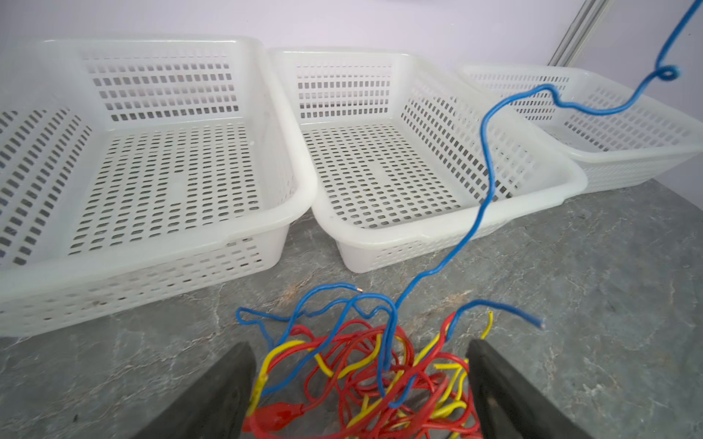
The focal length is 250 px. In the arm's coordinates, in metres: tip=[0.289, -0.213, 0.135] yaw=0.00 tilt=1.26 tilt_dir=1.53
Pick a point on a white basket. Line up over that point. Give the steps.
White basket: at (152, 143)
Spot straight below the gripper: (331, 418)
Offset right in the picture: about -0.263 m
Offset up in the picture: about 0.278 m
Picture right, in the arm's axes = (cos(yaw), sin(yaw)) = (cos(0.00), sin(0.00)) = (1.000, 0.000)
Picture up, in the arm's axes = (-sin(yaw), cos(yaw)) = (0.000, 1.000)
Move = offset right * picture right + offset up * picture up = -0.263 * (1.000, 0.000) + 0.278 * (0.000, 1.000) = (-0.263, 0.278) m
New position = tip + move = (0.289, -0.213) + (-0.263, 0.278) = (0.026, 0.065) m
Distance to move = sqrt((-0.263)^2 + 0.278^2) = 0.383 m
Lined up before moving (within 0.02 m)? 0.383 >= 0.02, so no
